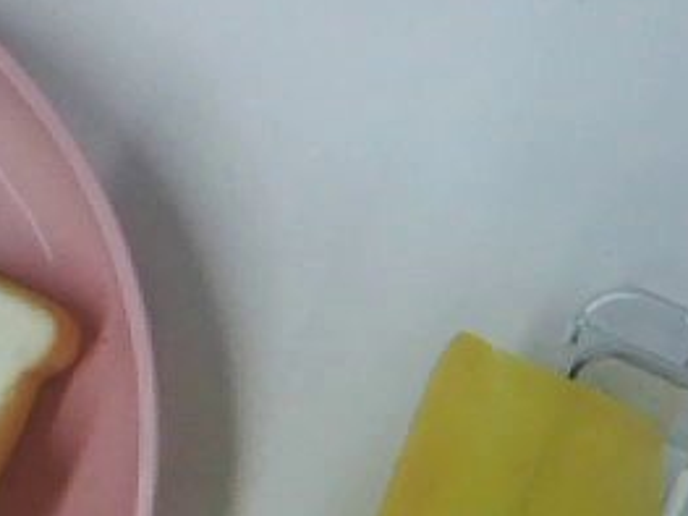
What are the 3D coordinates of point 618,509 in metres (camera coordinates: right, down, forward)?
(0.049, 0.044, 0.228)

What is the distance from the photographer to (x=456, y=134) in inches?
10.77

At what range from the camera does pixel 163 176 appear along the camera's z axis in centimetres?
27.1

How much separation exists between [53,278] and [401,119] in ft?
0.258

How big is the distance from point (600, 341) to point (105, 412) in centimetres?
9.3

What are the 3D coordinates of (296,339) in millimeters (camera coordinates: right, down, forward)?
(-10, 17, 267)

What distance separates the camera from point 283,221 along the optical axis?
0.270 meters

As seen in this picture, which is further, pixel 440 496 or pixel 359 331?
pixel 359 331

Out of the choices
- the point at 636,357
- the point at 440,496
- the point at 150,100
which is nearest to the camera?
the point at 440,496

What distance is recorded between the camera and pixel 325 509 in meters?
0.261

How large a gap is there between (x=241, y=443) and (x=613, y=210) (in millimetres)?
90

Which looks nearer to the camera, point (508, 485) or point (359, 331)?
point (508, 485)

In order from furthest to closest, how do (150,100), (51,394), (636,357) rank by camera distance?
1. (150,100)
2. (51,394)
3. (636,357)

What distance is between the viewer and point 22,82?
23.7 centimetres

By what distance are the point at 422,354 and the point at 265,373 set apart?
0.032 metres

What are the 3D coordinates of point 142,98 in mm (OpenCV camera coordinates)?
(-41, -33, 273)

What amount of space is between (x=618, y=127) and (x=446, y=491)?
10.5 centimetres

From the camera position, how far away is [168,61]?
275 millimetres

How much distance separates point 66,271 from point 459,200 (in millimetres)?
81

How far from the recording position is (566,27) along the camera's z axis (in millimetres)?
278

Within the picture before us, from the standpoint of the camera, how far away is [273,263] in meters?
0.269

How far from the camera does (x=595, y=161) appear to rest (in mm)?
273

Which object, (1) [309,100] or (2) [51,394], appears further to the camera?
(1) [309,100]
